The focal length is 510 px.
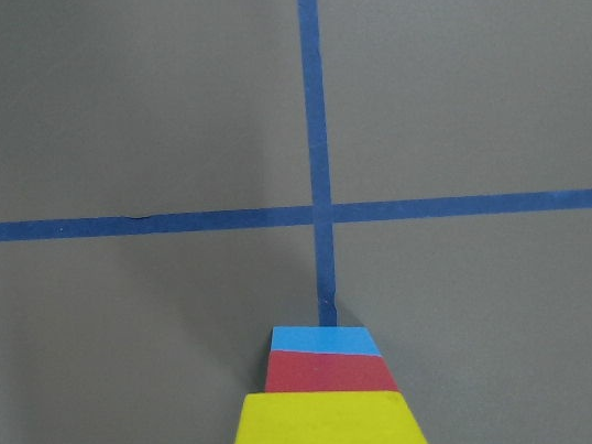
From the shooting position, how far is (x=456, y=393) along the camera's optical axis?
280 mm

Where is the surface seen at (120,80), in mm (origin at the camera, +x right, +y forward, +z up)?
(-91, 263, 73)

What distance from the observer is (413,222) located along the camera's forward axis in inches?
10.72

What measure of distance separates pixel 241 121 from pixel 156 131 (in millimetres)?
44

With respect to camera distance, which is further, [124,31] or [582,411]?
[582,411]

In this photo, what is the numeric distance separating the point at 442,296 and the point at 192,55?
7.22 inches

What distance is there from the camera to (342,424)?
0.500ft

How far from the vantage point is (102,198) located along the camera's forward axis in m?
0.268

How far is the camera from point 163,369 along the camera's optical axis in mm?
276

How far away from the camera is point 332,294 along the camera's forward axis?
10.80 inches

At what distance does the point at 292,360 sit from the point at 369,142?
12.0 cm

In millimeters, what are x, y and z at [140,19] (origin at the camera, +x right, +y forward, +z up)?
(-80, 261, 104)

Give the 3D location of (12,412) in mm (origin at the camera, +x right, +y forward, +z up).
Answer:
(-154, 276, -103)

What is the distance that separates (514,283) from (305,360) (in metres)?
0.130

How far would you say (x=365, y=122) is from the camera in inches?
10.54

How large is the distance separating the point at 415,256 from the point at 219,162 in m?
0.115

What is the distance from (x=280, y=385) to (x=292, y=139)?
0.427 feet

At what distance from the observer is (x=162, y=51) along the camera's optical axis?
263mm

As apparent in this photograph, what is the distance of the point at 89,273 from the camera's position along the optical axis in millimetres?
271
